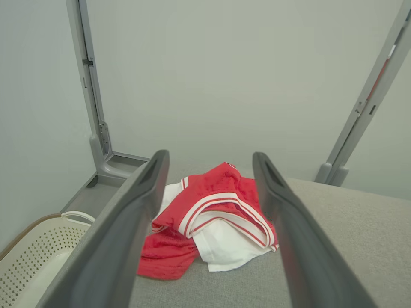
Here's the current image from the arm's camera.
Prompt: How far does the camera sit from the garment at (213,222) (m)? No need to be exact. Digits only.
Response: 0.34

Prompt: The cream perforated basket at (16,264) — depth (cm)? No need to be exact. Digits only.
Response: 52

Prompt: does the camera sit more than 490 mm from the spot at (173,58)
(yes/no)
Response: yes

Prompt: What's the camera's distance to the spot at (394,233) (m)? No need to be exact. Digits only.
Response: 0.41

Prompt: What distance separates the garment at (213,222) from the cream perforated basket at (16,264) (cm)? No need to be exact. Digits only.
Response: 56

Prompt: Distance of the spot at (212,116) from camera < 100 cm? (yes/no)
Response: yes

